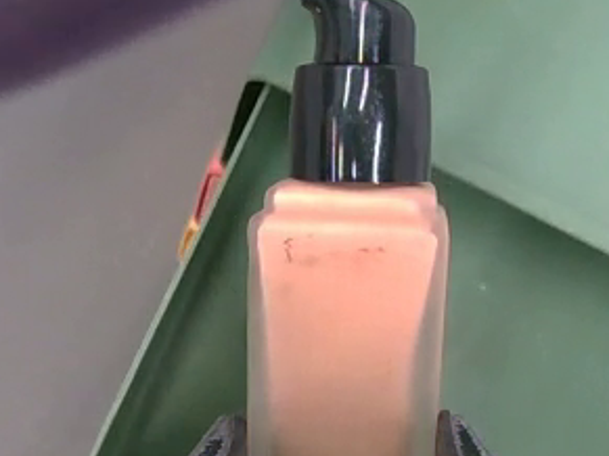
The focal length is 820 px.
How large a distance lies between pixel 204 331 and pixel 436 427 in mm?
94

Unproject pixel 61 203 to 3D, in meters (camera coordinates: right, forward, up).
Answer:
(-0.112, 0.394, 0.010)

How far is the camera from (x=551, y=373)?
0.27 m

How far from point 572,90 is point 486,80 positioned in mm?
25

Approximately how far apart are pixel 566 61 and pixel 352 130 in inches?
4.27

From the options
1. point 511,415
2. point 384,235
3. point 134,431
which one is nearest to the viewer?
point 384,235

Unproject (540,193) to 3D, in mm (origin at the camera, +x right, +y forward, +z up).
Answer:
(60, 205, 9)

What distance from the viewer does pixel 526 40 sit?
0.709 ft

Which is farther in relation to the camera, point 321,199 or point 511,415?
point 511,415

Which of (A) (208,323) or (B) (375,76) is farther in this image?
(A) (208,323)

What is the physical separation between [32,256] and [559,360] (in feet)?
0.79

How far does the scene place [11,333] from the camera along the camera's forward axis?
37.5cm

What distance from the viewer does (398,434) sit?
0.444ft

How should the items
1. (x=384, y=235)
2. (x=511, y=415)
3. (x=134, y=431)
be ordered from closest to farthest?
1. (x=384, y=235)
2. (x=134, y=431)
3. (x=511, y=415)

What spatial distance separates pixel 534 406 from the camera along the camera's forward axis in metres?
0.26

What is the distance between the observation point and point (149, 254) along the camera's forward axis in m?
0.40

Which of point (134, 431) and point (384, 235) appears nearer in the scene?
point (384, 235)

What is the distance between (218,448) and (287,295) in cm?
2.7

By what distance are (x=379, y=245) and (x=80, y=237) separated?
28.8 cm

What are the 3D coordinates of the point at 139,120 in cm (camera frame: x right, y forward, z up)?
(-7.9, 41.3, 5.1)

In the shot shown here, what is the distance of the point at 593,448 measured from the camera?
10.48 inches

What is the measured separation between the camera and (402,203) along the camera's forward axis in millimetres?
130

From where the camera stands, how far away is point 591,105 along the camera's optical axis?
21.6cm
